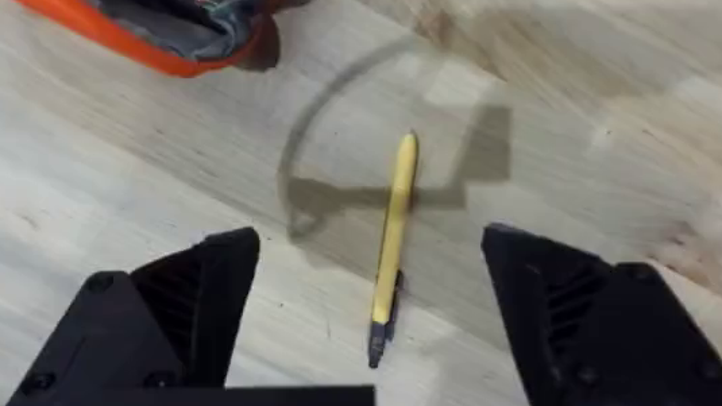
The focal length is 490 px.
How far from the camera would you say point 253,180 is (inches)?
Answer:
About 11.4 inches.
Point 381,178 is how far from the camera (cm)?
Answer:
Looks like 27.9 centimetres.
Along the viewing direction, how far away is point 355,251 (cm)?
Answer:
Close to 29.3 centimetres.
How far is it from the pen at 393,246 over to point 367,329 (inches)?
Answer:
Approximately 2.5 inches.
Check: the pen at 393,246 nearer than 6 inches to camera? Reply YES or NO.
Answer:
NO
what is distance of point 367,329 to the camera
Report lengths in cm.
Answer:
The camera is 30.7 centimetres from point 367,329.
